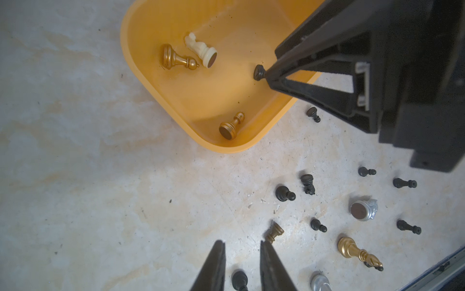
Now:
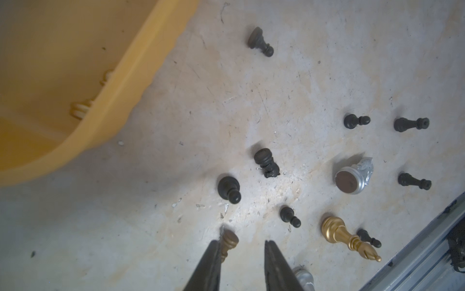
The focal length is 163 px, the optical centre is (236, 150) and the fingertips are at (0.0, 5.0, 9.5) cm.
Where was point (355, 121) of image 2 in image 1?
[366, 172]
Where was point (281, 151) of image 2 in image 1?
[316, 179]
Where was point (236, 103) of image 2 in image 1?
[295, 143]
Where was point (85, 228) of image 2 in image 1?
[200, 194]
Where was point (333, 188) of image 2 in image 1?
[349, 215]
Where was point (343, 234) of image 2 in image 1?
[354, 249]
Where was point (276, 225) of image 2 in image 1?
[307, 231]
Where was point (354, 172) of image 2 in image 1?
[364, 204]
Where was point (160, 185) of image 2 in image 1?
[244, 180]
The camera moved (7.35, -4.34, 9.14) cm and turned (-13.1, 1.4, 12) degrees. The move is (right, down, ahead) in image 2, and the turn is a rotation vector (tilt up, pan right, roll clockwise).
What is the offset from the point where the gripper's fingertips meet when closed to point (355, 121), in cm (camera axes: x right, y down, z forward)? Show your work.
Same point in image 1: (366, 172)
Lens distortion: small, but non-square pixels can throw off triangulation
Depth ≈ 17.9 cm
Right of the camera ≈ 13.2 cm
Down from the camera ≈ -3.0 cm
From the fingertips = (right, down, depth) - fingertips = (13.2, -3.0, 17.9) - (0.0, 5.0, 9.5) = (13.2, -8.0, 8.4) cm
If I closed now, would that point be between the fingertips? no
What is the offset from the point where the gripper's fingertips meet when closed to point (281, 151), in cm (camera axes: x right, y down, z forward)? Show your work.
Same point in image 1: (316, 179)
Lens distortion: small
Corrected for the turn = (316, 179) rotated by (13.1, -1.4, -12) degrees = (311, 125)
Parallax in x = 311 - 281 = 30 px
Pixels from centre = 311 - 236 = 75 px
Depth = (focal length · move right - pixels from centre · move ahead) / parallax = (163 · 7.35 - 75 · 9.14) / 30 = (1198.05 - 685.5) / 30 = 512.55 / 30 = 17.1 cm
Right of the camera = (x - centre x) · depth / focal length = (281 - 236) · 17.1 / 163 = 4.7 cm
Down from the camera = (y - centre y) · depth / focal length = (151 - 150) · 17.1 / 163 = 0.1 cm
From the fingertips = (right, down, depth) - fingertips = (4.7, 0.1, 17.1) - (0.0, 5.0, 9.5) = (4.7, -4.9, 7.6) cm
If I closed now, would that point be between the fingertips? no
